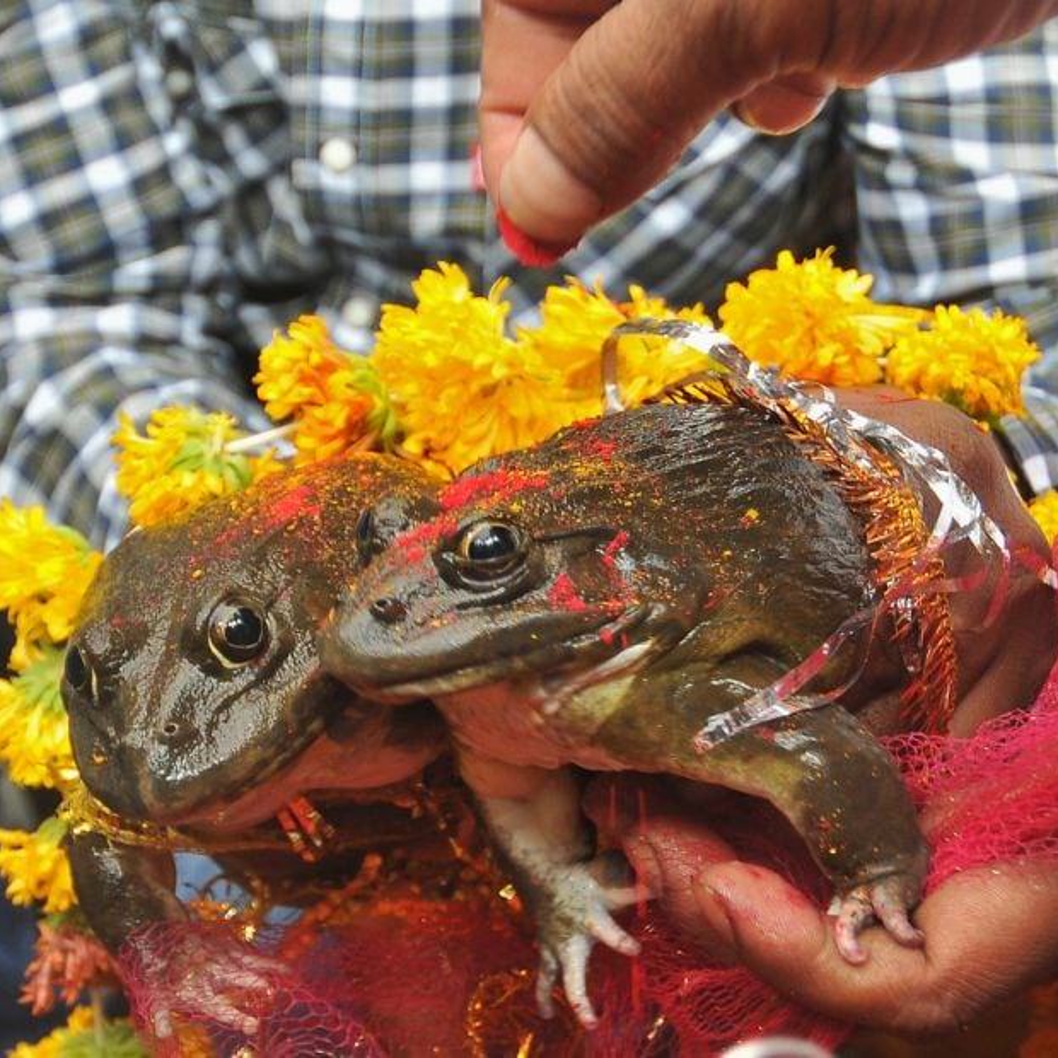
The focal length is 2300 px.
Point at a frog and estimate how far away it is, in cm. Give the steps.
Location: (644, 656)
Endpoints: (418, 512), (925, 840)
Apparent size = sqrt((925 - 418)^2 + (840 - 512)^2) = 604 px
Actual size: about 12.0 cm
Depth = focal length * actual size / apparent size = 2300 * 12.0 / 604 = 45.7 cm
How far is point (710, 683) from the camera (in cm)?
45.3
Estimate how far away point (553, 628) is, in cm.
44.3
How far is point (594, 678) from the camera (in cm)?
44.9
